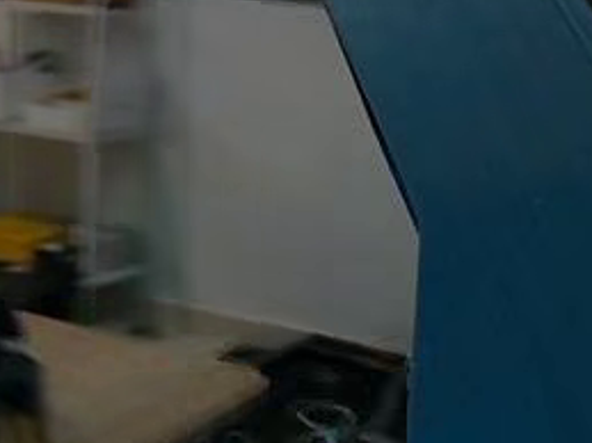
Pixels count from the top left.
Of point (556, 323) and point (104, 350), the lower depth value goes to point (556, 323).
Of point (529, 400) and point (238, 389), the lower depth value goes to point (529, 400).
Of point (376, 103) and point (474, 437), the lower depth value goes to point (474, 437).
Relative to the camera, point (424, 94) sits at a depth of 11.2 centimeters.
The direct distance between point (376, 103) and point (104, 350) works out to 67.9 centimeters.
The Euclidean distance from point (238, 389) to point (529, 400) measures 64.4 centimeters.
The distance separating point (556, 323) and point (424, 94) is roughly 3.4 centimeters.
